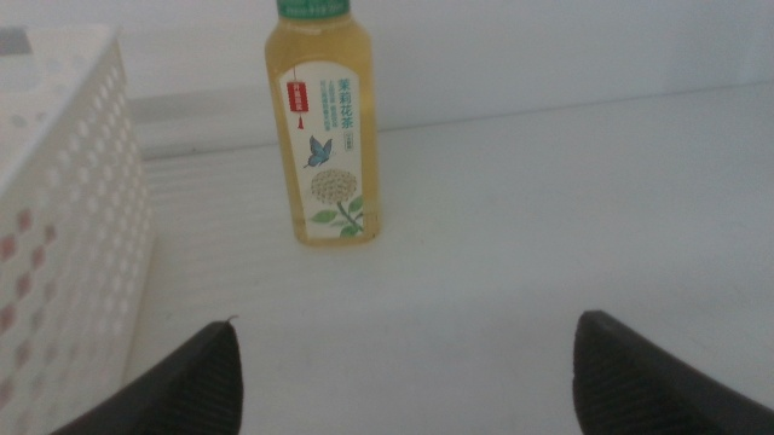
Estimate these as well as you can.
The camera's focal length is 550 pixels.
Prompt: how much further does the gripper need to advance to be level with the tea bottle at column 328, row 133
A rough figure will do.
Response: 21 cm from the fingertips.

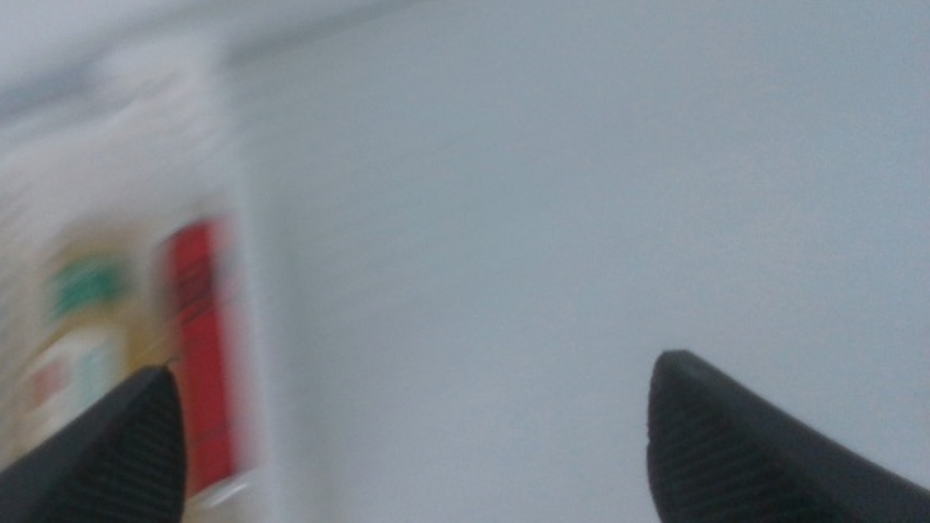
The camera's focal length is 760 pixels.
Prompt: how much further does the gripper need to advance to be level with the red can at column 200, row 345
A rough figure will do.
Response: 26 cm from the fingertips.

